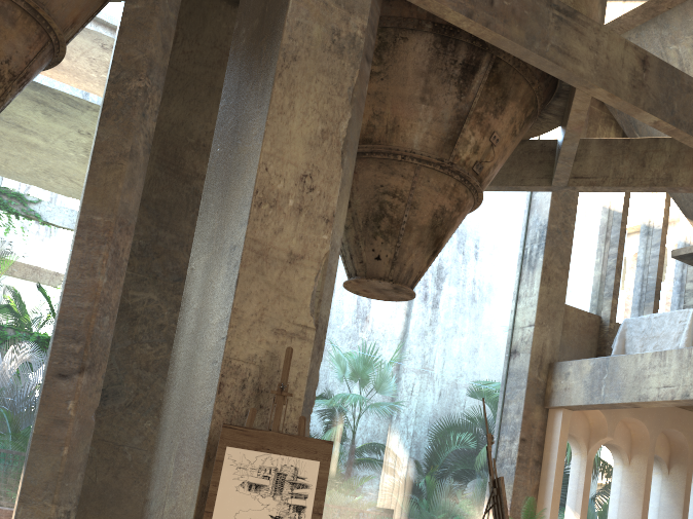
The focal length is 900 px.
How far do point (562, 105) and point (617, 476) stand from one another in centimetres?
4347

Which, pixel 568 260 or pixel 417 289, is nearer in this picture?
pixel 568 260

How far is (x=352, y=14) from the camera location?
6825mm

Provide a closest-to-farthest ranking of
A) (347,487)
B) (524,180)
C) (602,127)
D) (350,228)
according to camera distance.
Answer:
(350,228) < (524,180) < (602,127) < (347,487)

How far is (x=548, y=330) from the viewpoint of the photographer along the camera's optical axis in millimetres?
14120

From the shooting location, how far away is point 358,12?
6855 mm

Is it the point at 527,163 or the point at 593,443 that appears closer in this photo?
the point at 527,163

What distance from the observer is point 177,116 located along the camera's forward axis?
9852mm

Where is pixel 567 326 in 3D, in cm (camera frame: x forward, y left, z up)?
(1447, -356, -107)

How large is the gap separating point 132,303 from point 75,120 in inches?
1551

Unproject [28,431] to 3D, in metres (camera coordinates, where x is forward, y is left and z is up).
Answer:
(40.65, 14.39, -7.74)

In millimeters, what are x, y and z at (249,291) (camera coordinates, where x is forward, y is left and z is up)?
(6028, 641, -215)

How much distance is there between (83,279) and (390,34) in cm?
418

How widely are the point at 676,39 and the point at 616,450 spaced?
4080 cm

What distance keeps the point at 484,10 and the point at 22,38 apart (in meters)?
4.07

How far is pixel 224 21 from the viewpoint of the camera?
10336 mm

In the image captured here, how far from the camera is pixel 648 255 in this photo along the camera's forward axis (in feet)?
51.5

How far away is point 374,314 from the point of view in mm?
54964

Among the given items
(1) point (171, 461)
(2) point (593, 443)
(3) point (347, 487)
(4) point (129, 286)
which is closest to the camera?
(1) point (171, 461)

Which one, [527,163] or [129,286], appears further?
[527,163]

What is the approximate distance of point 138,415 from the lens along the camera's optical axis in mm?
9349

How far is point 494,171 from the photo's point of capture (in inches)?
406

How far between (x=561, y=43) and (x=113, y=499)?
6.37 metres
